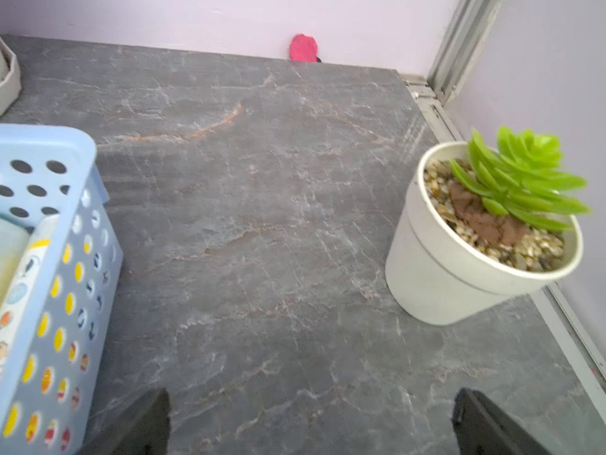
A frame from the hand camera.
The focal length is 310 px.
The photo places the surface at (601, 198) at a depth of 28 centimeters.
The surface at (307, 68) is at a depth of 40 centimeters.
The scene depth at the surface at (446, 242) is 15 centimeters.
